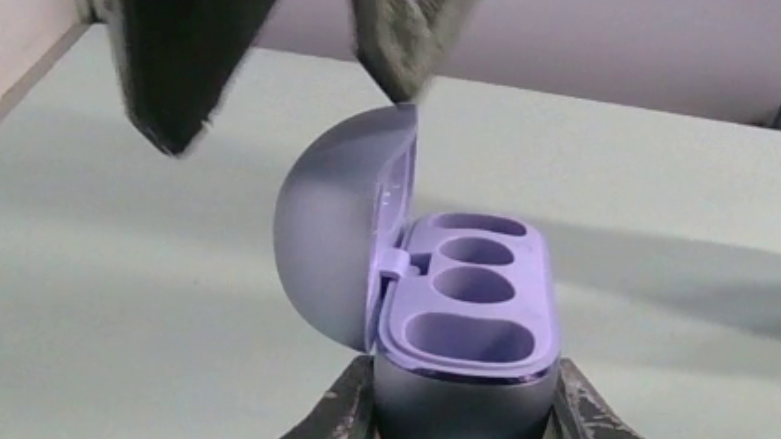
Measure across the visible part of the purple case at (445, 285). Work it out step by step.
True size ~ 3.9 cm
Endpoints: (353, 346), (534, 229)
Apparent size = sqrt((534 - 353)**2 + (346 - 229)**2) = 216 px
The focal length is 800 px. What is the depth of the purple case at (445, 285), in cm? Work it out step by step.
Distance = focal length * true size / apparent size = 800 * 3.9 / 216 = 14.4 cm
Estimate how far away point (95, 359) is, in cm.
50.5
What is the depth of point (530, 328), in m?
0.124
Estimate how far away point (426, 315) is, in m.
0.126
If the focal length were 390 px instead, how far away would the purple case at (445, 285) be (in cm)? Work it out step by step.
Distance = focal length * true size / apparent size = 390 * 3.9 / 216 = 7.0 cm
